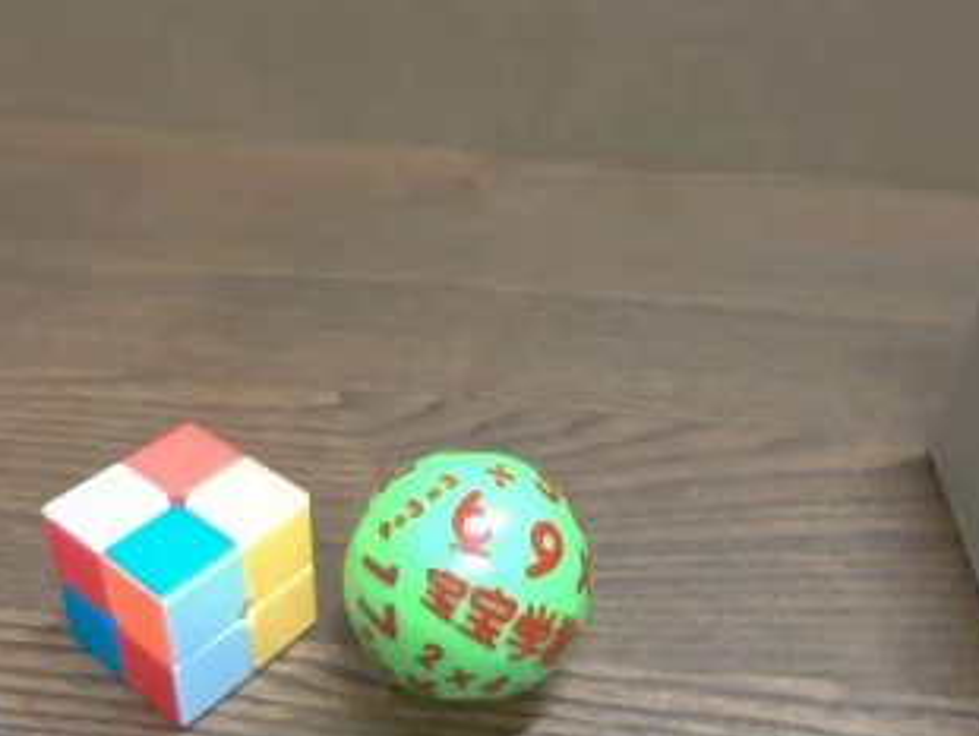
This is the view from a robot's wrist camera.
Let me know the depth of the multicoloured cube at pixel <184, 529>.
26 centimeters
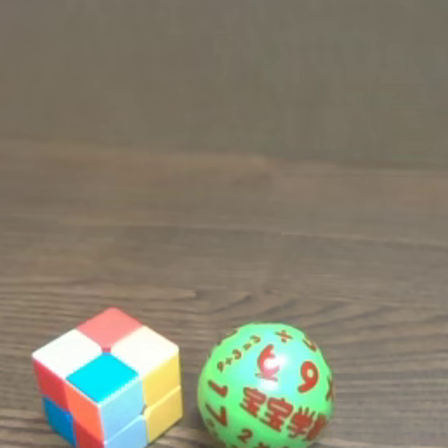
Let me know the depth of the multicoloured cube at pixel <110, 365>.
26 centimeters
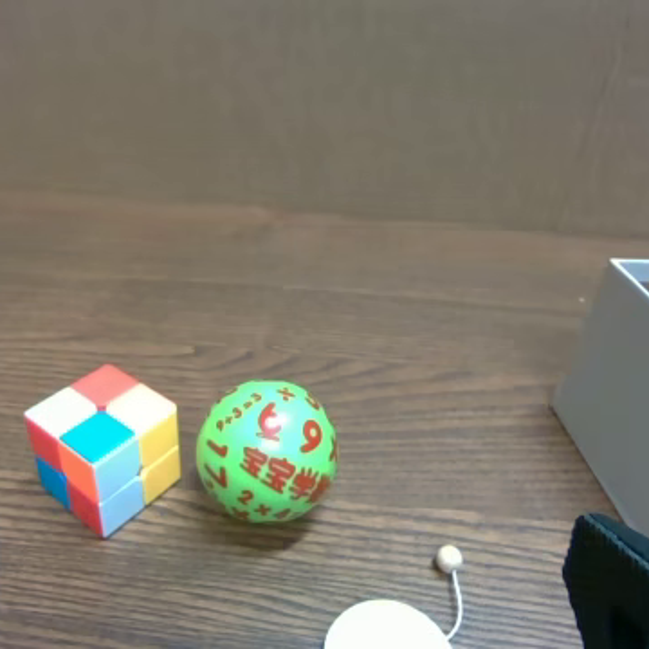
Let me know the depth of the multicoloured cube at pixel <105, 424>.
26 centimeters
